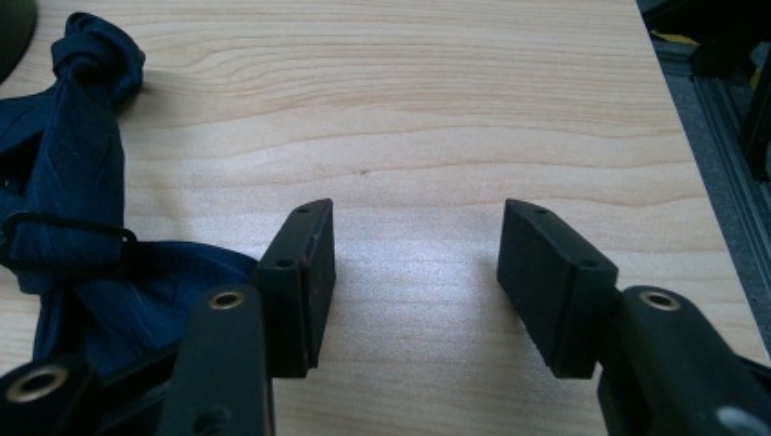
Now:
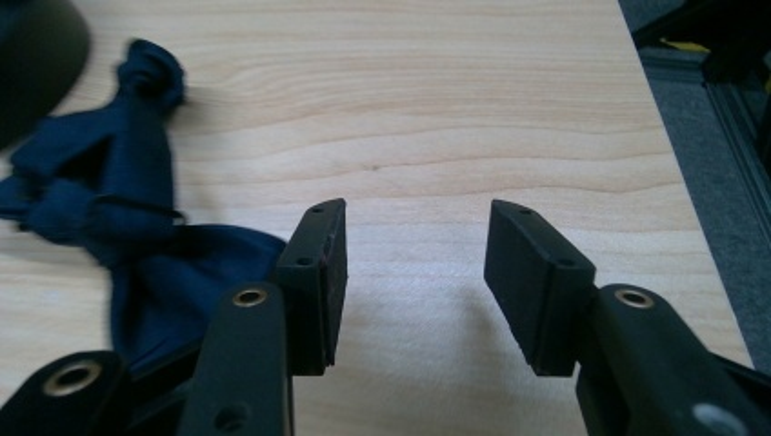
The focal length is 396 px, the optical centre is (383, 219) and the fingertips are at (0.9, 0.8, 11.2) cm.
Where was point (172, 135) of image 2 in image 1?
[127, 129]
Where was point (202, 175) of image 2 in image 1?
[163, 176]
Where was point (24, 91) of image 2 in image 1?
out of view
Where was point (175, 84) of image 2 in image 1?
[129, 68]
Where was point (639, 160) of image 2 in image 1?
[657, 169]
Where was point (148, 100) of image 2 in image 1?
[93, 88]
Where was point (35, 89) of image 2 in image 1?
out of view
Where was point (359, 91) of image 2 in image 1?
[346, 82]
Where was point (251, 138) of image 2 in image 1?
[222, 134]
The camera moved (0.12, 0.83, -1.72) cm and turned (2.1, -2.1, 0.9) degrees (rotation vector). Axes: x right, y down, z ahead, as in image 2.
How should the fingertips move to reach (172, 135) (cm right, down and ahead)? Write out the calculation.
Match in image 1: (127, 129)
Lens distortion: small
With the camera's turn undone = (127, 129) rotated by (-2.1, 2.1, -0.9) degrees = (148, 150)
Shift in x = 148 − 172 = -24 px
Pixels from centre = 148 − 383 = -235 px
Depth = (focal length × move right − pixels from centre × move ahead) / shift = (396 × 0.12 − (-235) × (-1.72)) / (-24) = (47.52 − 404.2) / (-24) = -356.68 / (-24) = 14.9 cm
Right of the camera = (x − centre x) × depth / focal length = (172 − 383) × 14.9 / 396 = -7.9 cm
Down from the camera = (y − centre y) × depth / focal length = (135 − 219) × 14.9 / 396 = -3.2 cm
From the fingertips = (right, down, depth) − fingertips = (-7.9, -3.2, 14.9) − (0.9, 0.8, 11.2) = (-8.8, -4.0, 3.7) cm
Between the fingers? no
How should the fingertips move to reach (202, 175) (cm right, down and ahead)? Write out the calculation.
Match in image 1: (163, 176)
Lens distortion: small
With the camera's turn undone = (163, 176) rotated by (-2.1, 2.1, -0.9) degrees = (182, 195)
Shift in x = 182 − 202 = -20 px
Pixels from centre = 182 − 383 = -201 px
Depth = (focal length × move right − pixels from centre × move ahead) / shift = (396 × 0.12 − (-201) × (-1.72)) / (-20) = (47.52 − 345.72) / (-20) = -298.2 / (-20) = 14.9 cm
Right of the camera = (x − centre x) × depth / focal length = (202 − 383) × 14.9 / 396 = -6.8 cm
Down from the camera = (y − centre y) × depth / focal length = (175 − 219) × 14.9 / 396 = -1.7 cm
From the fingertips = (right, down, depth) − fingertips = (-6.8, -1.7, 14.9) − (0.9, 0.8, 11.2) = (-7.7, -2.5, 3.7) cm
Between the fingers? no
